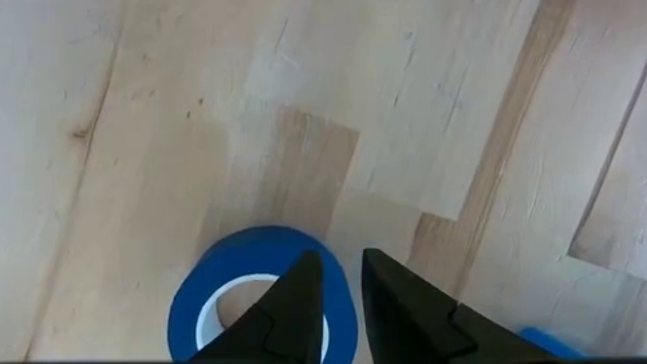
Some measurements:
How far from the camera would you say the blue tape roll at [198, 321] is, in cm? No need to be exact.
13

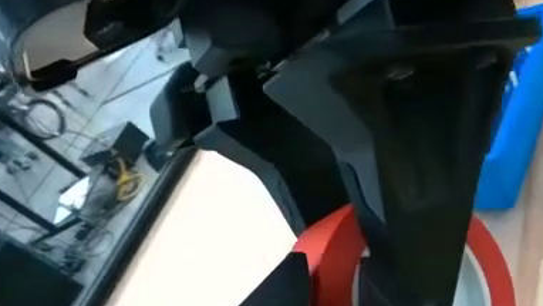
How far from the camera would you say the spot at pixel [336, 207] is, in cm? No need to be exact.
13

